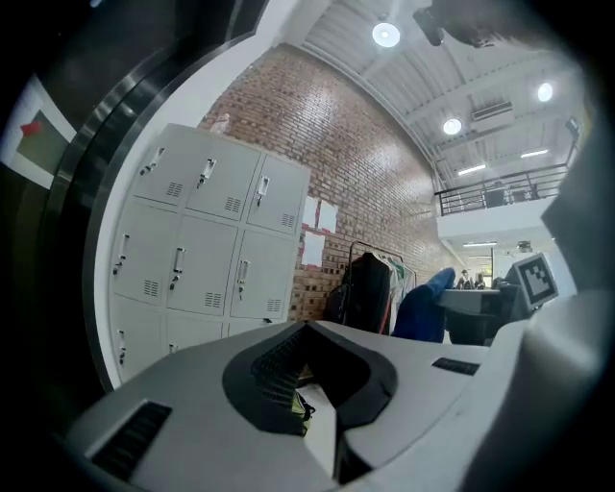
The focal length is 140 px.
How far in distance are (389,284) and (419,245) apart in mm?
2213

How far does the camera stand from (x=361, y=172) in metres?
1.761

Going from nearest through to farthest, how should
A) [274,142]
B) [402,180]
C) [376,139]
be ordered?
[274,142], [376,139], [402,180]

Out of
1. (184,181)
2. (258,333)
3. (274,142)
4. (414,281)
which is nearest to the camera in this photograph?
(258,333)

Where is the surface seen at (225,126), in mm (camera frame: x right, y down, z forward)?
(-468, -686, 626)

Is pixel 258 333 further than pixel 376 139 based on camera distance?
No

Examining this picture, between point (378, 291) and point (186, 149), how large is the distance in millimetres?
1601

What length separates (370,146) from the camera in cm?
197.7

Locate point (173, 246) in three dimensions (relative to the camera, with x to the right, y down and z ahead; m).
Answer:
(-0.572, 0.003, 0.492)

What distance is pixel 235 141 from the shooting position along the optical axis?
2.097ft

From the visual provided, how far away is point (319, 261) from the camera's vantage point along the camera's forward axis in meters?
1.323

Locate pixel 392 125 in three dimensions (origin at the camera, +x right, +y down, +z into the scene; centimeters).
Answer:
(214.0, -302.4, 270.0)

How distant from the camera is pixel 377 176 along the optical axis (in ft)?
6.382

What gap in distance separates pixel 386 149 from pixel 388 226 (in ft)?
5.286

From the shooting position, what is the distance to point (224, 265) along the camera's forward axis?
23.38 inches

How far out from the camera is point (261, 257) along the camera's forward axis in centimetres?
67.8

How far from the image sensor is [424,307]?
15.6cm

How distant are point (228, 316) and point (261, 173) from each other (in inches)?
28.74

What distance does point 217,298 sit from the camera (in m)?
0.565

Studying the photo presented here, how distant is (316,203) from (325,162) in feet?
1.736

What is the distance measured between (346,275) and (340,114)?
2.296 meters

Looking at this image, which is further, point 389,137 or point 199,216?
point 389,137

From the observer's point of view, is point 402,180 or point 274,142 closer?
point 274,142
